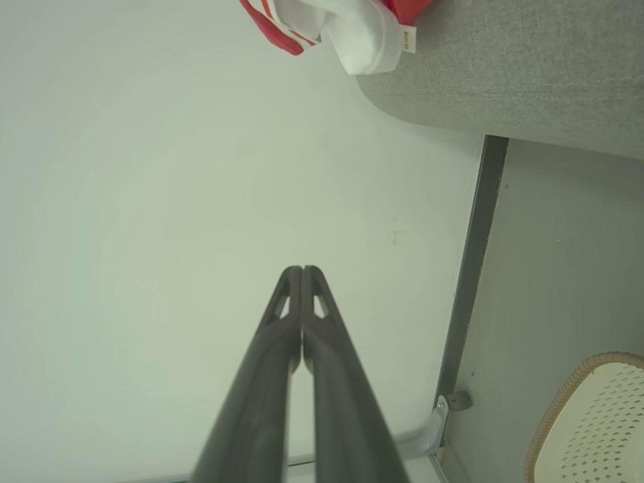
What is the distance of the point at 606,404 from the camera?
39.5cm

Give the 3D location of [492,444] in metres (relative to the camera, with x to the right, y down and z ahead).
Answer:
(0.404, 0.482, 0.752)

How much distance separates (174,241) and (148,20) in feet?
1.081

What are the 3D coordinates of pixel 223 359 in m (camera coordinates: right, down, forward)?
(-0.218, 0.260, 0.713)

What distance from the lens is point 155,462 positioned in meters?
0.783

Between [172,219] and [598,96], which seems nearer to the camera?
[598,96]

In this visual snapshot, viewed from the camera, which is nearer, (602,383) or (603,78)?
(603,78)

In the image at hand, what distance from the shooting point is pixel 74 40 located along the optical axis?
45.3 centimetres

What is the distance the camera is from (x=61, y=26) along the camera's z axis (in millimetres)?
443

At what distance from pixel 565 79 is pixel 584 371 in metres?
0.349

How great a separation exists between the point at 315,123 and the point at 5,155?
1.549 ft

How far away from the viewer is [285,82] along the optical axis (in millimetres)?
534

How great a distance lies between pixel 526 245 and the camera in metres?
0.634

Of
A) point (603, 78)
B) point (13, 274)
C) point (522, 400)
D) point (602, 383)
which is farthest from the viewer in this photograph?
point (522, 400)

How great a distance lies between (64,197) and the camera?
521 mm

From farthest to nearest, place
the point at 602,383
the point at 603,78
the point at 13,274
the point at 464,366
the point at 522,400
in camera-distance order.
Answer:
1. the point at 464,366
2. the point at 522,400
3. the point at 13,274
4. the point at 602,383
5. the point at 603,78

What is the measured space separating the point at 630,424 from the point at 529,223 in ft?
1.143

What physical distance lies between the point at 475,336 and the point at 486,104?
70.1 cm

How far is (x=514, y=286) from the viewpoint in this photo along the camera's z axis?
2.199 feet

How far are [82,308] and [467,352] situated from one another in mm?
861

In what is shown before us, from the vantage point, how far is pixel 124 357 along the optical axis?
652 mm

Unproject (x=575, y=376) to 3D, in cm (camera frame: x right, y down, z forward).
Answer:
(29.6, 15.6, 37.4)

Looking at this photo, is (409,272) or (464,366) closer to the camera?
(409,272)
